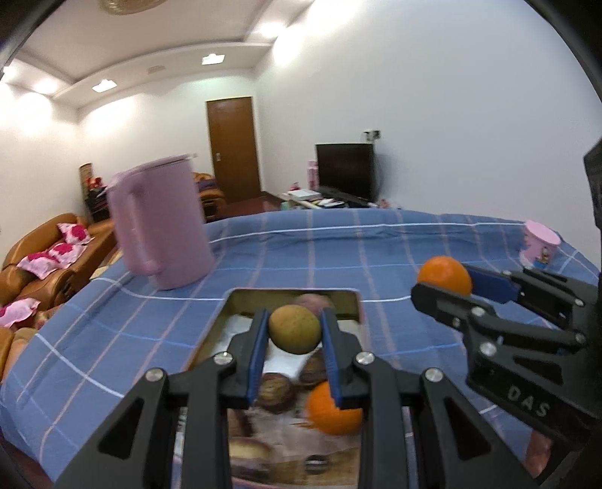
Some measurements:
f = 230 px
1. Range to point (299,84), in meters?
2.206 meters
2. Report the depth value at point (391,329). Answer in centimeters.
24.1 centimeters
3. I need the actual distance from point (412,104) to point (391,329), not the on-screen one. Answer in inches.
59.7 inches
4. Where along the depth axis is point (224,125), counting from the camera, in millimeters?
3643 millimeters
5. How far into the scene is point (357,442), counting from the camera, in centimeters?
13.1 centimeters
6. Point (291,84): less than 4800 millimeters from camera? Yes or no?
yes
